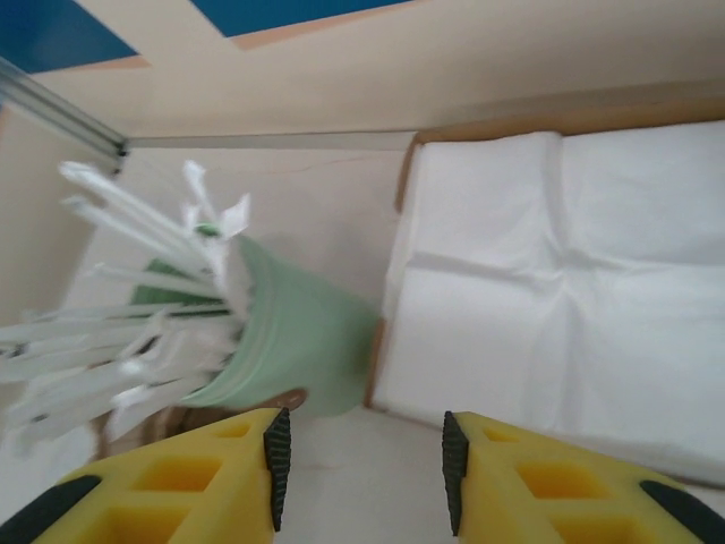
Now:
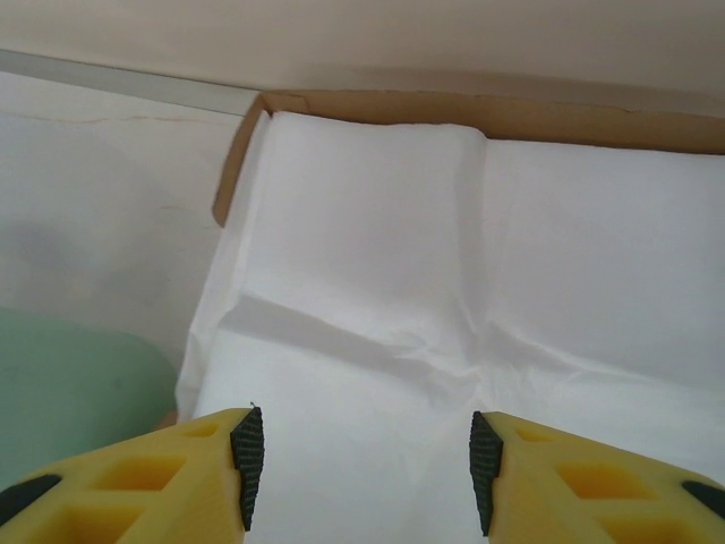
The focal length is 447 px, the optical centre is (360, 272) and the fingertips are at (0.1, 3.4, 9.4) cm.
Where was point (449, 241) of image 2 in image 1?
[540, 204]
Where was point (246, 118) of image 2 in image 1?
[408, 150]
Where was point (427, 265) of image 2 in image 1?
[527, 220]
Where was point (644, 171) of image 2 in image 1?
[672, 140]
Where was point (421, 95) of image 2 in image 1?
[515, 118]
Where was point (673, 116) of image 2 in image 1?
[689, 100]
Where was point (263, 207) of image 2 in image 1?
[423, 200]
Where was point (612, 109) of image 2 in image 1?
[644, 103]
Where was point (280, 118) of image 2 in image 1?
[428, 146]
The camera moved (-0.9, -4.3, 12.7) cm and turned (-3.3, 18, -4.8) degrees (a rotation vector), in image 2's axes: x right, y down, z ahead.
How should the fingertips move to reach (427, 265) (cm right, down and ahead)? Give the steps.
Match in image 1: (527, 220)
Lens distortion: small
Corrected for the turn = (527, 220) rotated by (3.3, -18, 4.8) degrees = (385, 205)
Shift in y = 205 − 265 = -60 px
Pixels from centre = 205 − 272 = -67 px
Depth = (focal length × move down − pixels from centre × move ahead) / shift = (447 × (-4.3) − (-67) × 12.7) / (-60) = (-1922.1 − (-850.9)) / (-60) = -1071.2 / (-60) = 17.9 cm
Right of the camera = (x − centre x) × depth / focal length = (427 − 360) × 17.9 / 447 = 2.7 cm
Down from the camera = (y − centre y) × depth / focal length = (265 − 272) × 17.9 / 447 = -0.3 cm
Offset = (right, down, depth) − fingertips = (2.7, -0.3, 17.9) − (0.1, 3.4, 9.4) = (2.6, -3.7, 8.5) cm
Between the fingers? no
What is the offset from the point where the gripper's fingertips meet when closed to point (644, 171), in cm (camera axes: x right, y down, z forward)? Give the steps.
Match in image 1: (672, 140)
Lens distortion: small
Corrected for the turn = (672, 140) rotated by (3.3, -18, 4.8) degrees = (508, 151)
Shift in x = 508 − 644 = -136 px
Pixels from centre = 508 − 360 = 148 px
Depth = (focal length × move right − pixels from centre × move ahead) / shift = (447 × (-0.9) − 148 × 12.7) / (-136) = (-402.3 − 1879.6) / (-136) = -2281.9 / (-136) = 16.8 cm
Right of the camera = (x − centre x) × depth / focal length = (644 − 360) × 16.8 / 447 = 10.7 cm
Down from the camera = (y − centre y) × depth / focal length = (171 − 272) × 16.8 / 447 = -3.8 cm
Offset = (right, down, depth) − fingertips = (10.7, -3.8, 16.8) − (0.1, 3.4, 9.4) = (10.6, -7.2, 7.4) cm
Between the fingers? no
